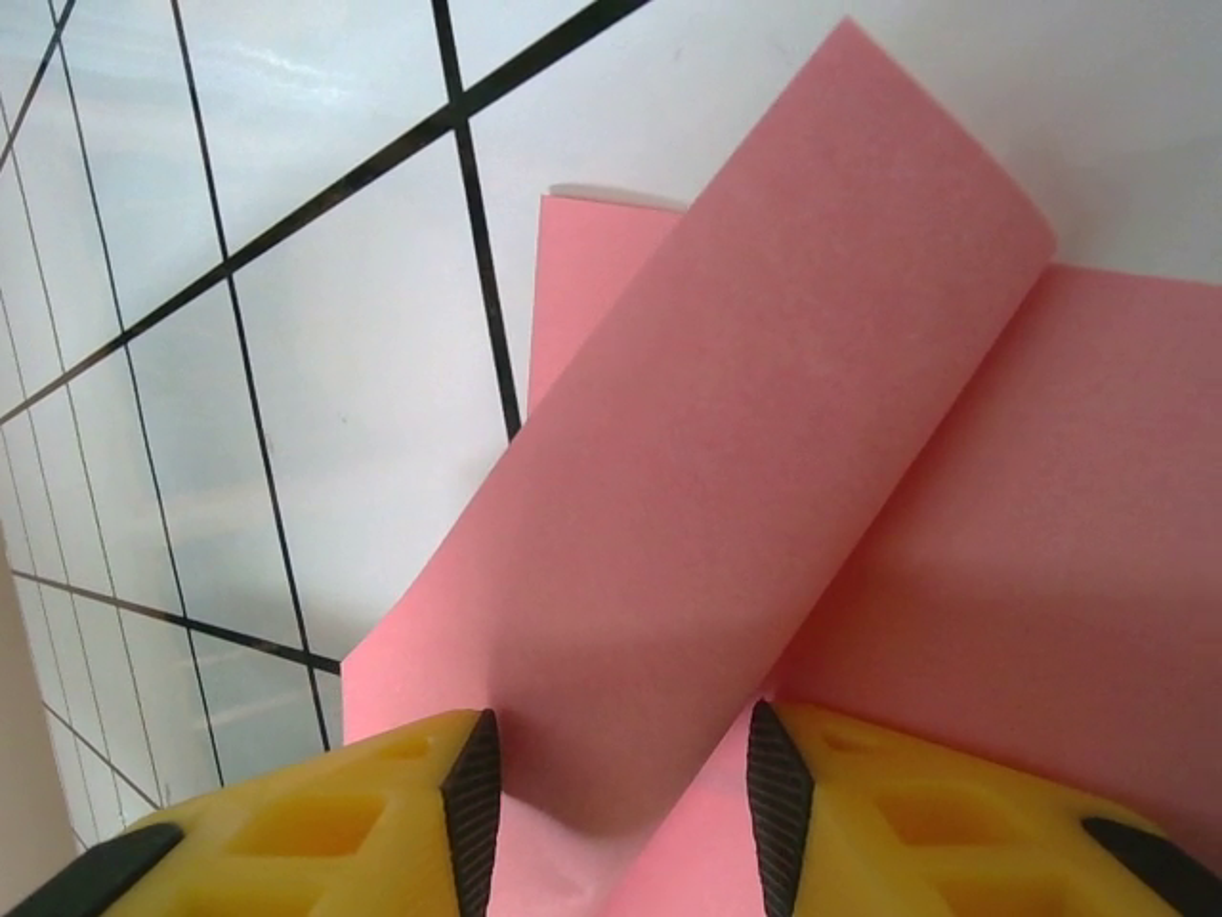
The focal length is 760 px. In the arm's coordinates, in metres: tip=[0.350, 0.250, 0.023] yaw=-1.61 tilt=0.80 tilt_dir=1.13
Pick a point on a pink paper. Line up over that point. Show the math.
Pink paper: pixel (634, 564)
Where the gripper would land: (627, 745)
Offset right in the image ≈ 0.005 m
Offset up in the image ≈ 0.025 m
Image right, in the arm's axes = (cos(yaw), sin(yaw)) = (cos(-1.61), sin(-1.61)) = (-0.039, -0.999)
Image up, in the arm's axes = (-sin(yaw), cos(yaw)) = (0.999, -0.039)
Move = offset right · image right + offset up · image up = 0.005 · (-0.039, -0.999) + 0.025 · (0.999, -0.039) = (0.025, -0.006) m
Target = tip + move = (0.350, 0.250) + (0.025, -0.006) = (0.375, 0.244) m
Distance to move = √(0.025² + (-0.006)²) = 0.026 m
Lined up before moving (within 0.02 m)? 0.026 ≥ 0.02, so no
